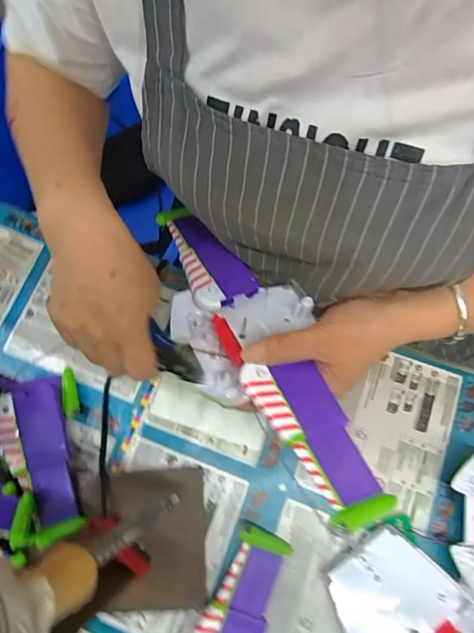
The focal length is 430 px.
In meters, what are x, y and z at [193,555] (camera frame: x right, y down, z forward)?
(-0.034, 0.185, 0.332)

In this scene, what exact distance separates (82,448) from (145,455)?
5.5cm

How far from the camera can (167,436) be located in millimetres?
370

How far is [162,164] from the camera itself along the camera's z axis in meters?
0.295

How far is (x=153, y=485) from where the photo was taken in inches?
13.63

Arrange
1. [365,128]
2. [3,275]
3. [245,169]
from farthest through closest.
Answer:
[3,275] > [245,169] > [365,128]

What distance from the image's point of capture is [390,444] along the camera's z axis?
14.12 inches

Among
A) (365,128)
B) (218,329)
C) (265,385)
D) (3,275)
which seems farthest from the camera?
(3,275)

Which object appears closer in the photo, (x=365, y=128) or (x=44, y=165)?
(x=365, y=128)

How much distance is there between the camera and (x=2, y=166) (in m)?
0.853

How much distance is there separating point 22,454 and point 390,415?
0.303m

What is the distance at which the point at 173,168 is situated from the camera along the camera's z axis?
0.288 metres

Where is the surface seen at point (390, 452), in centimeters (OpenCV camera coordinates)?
(12.8, 11.3, 35.7)

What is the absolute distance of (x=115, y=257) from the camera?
0.298m

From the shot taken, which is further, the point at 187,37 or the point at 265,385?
the point at 265,385

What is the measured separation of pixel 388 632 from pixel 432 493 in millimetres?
104

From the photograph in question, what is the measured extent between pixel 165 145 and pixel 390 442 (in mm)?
290

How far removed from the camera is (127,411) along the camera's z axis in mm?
377

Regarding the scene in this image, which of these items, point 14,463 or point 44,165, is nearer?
point 44,165

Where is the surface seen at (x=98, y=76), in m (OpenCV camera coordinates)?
(-0.113, -0.195, 0.348)

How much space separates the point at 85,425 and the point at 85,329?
12.0 centimetres

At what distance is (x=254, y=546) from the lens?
332 millimetres

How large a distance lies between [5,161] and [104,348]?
743 millimetres
